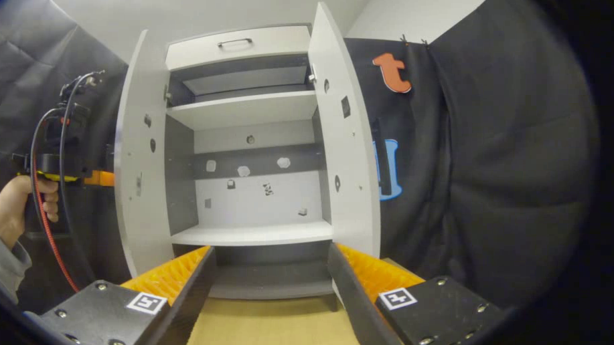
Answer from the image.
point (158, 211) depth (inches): 16.9
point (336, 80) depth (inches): 15.3
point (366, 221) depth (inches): 13.1
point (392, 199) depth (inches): 37.3
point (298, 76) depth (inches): 29.0
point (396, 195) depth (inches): 37.3
